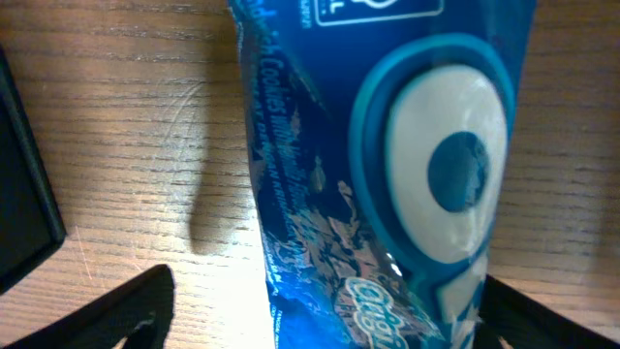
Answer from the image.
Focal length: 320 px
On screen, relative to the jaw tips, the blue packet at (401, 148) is higher.
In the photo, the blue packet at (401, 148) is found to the right of the gripper.
